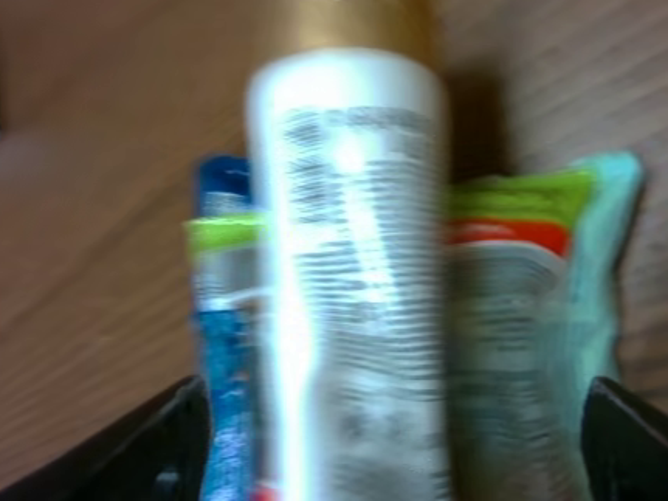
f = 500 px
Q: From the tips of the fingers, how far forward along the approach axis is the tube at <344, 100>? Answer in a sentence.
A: In the gripper's forward direction, the gap from the tips to the tube at <344, 100> measures 4.3 centimeters.
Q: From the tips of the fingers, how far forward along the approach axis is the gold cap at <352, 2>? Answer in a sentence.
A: In the gripper's forward direction, the gap from the tips to the gold cap at <352, 2> measures 5.8 centimeters.
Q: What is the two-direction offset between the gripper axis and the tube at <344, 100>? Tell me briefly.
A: Go 1.1 centimeters left and 4.8 centimeters up.
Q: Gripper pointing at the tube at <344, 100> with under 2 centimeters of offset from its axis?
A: no
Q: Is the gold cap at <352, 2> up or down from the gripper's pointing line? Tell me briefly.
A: Move up.
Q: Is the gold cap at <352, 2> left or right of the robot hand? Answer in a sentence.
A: Aligning the TCP with the gold cap at <352, 2> requires a shift to the left.
